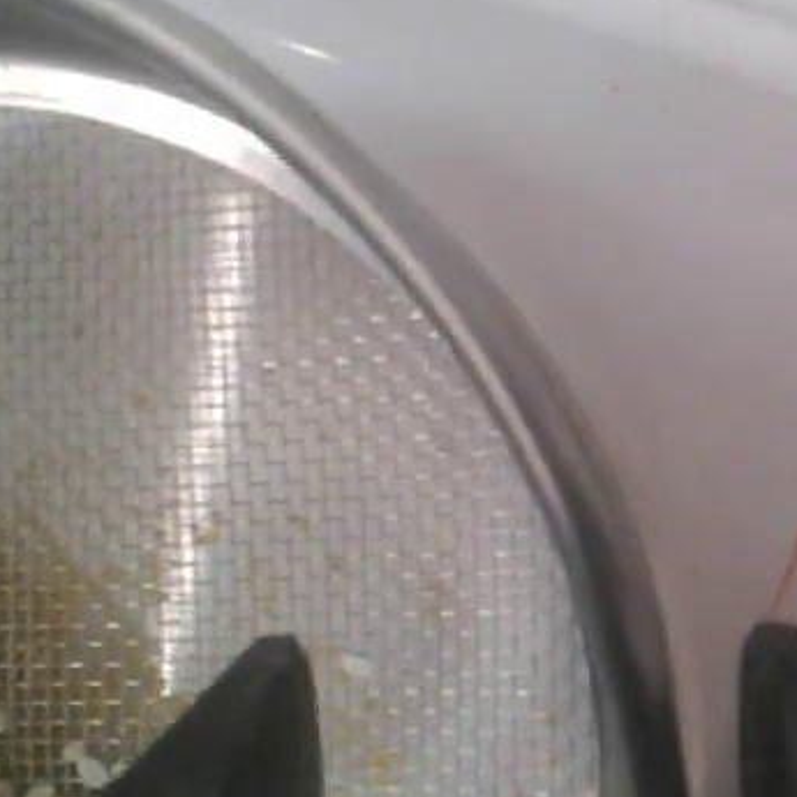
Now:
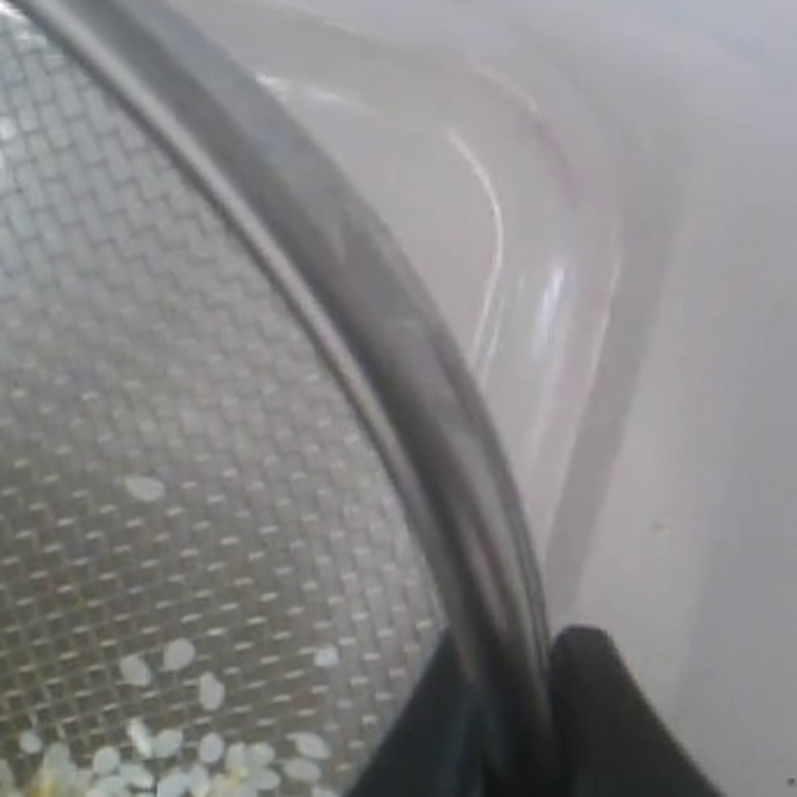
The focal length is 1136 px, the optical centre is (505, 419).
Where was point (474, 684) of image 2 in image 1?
on the gripper
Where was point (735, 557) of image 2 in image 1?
out of view
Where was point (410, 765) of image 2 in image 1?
on the gripper
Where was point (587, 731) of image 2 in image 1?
on the gripper
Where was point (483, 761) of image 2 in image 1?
on the gripper
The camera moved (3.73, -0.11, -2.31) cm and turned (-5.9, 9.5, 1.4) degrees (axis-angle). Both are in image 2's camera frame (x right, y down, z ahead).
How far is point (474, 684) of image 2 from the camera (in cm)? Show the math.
In image 1: it moves with the camera, so can't triangulate
Depth by eye: about 10.0 cm
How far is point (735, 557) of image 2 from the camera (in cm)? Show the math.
In image 1: out of view, so can't triangulate
Depth by eye: about 17.3 cm
